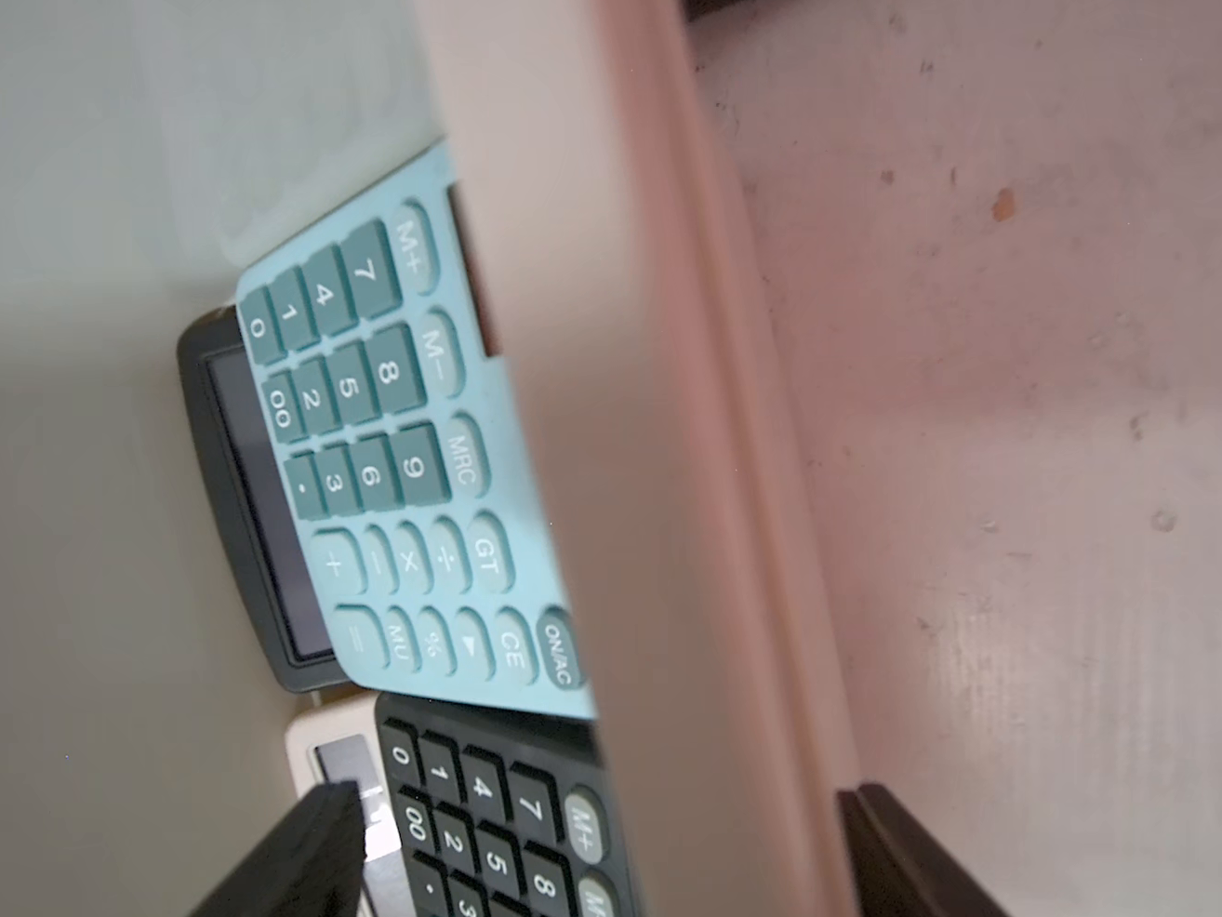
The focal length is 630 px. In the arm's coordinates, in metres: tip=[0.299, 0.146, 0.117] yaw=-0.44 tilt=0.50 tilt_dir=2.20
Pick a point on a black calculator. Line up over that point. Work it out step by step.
Black calculator: pixel (523, 888)
Going straight down, the gripper lands at: (768, 567)
Offset right in the image ≈ -0.045 m
Offset up in the image ≈ -0.069 m
Image right, in the arm's axes = (cos(yaw), sin(yaw)) = (cos(-0.44), sin(-0.44)) = (0.905, -0.426)
Image up, in the arm's axes = (-sin(yaw), cos(yaw)) = (0.426, 0.905)
Move = offset right × image right + offset up × image up = -0.045 × (0.905, -0.426) + (-0.069) × (0.426, 0.905) = (-0.070, -0.043) m
Goal = tip + move = (0.299, 0.146) + (-0.070, -0.043) = (0.229, 0.103) m
Length of the move = √((-0.070)² + (-0.043)²) = 0.082 m
Lined up already (within 0.02 m)? 0.082 ≥ 0.02, so no
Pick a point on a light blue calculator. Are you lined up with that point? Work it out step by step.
Light blue calculator: pixel (380, 377)
Going straight down, the gripper lands at: (768, 567)
Offset right in the image ≈ -0.085 m
Offset up in the image ≈ 0.055 m
Image right, in the arm's axes = (cos(yaw), sin(yaw)) = (cos(-0.44), sin(-0.44)) = (0.905, -0.426)
Image up, in the arm's axes = (-sin(yaw), cos(yaw)) = (0.426, 0.905)
Move = offset right × image right + offset up × image up = -0.085 × (0.905, -0.426) + 0.055 × (0.426, 0.905) = (-0.053, 0.086) m
Goal = tip + move = (0.299, 0.146) + (-0.053, 0.086) = (0.246, 0.232) m
Length of the move = √((-0.053)² + 0.086²) = 0.101 m
Lined up (within 0.02 m)? 0.101 ≥ 0.02, so no
